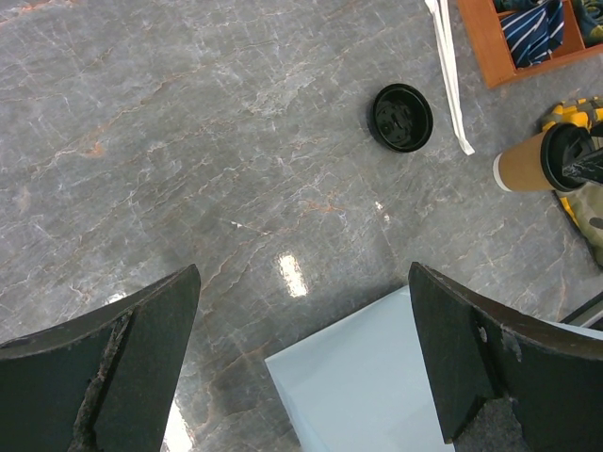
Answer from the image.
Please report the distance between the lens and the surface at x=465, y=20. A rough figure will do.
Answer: It's roughly 55 centimeters from the lens.
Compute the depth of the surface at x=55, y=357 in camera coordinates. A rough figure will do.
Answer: The camera is 7 centimeters from the surface at x=55, y=357.
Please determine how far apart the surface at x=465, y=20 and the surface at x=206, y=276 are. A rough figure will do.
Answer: About 53 centimeters apart.
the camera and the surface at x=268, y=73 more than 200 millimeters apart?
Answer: yes
